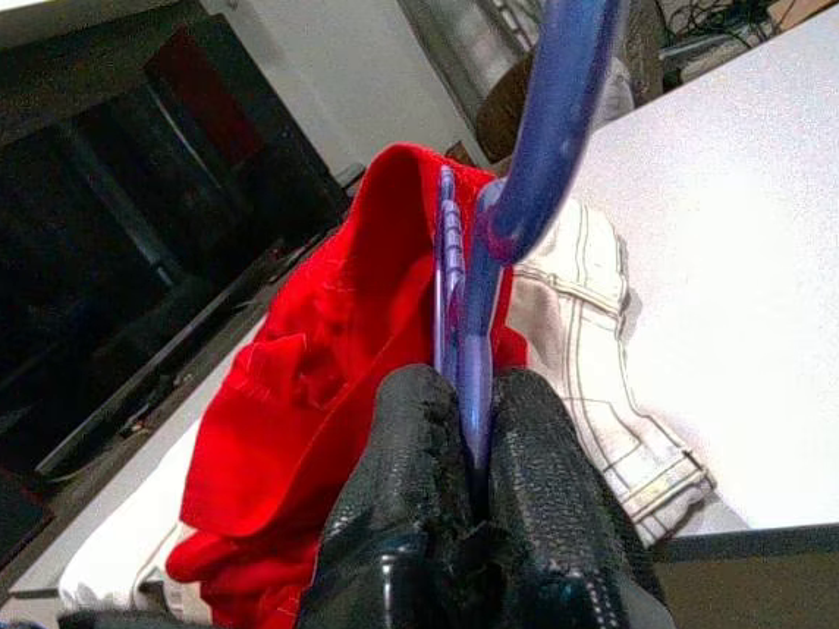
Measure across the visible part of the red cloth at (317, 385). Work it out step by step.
Actual size ≈ 23.2 cm
Opposite edges: (212, 610), (428, 151)
Size in the image = √((428 - 212)² + (610 - 151)²) = 507 px
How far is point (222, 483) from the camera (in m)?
0.29
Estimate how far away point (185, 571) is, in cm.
27.8
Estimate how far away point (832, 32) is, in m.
0.59
